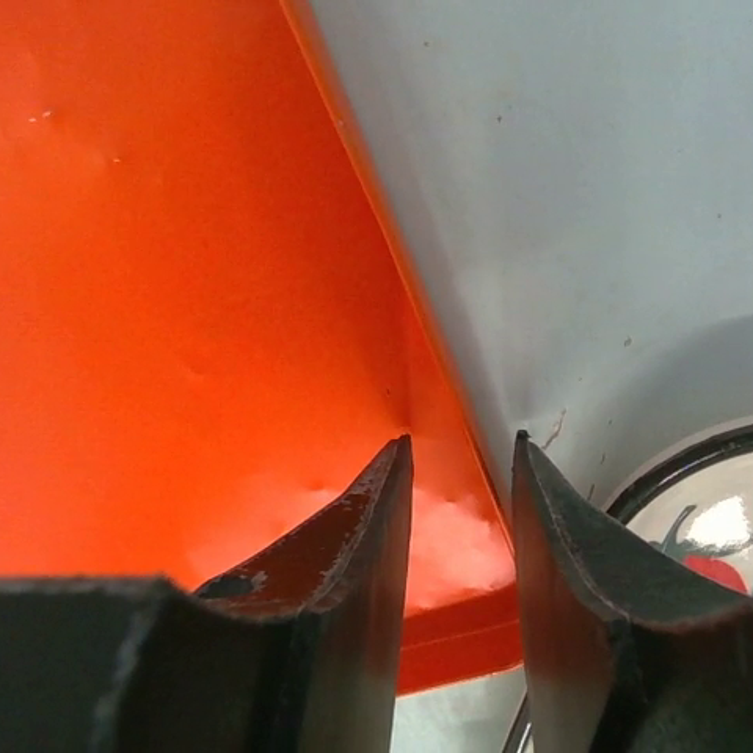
Q1. The orange lid seen at (33, 283), relative to the gripper: left side or right side? Format: JSON
A1. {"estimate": "left"}

Q2. How much reach is still needed along the approach axis to get level with the orange lid seen at (33, 283) in centimetres? Format: JSON
A2. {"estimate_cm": 2.7}

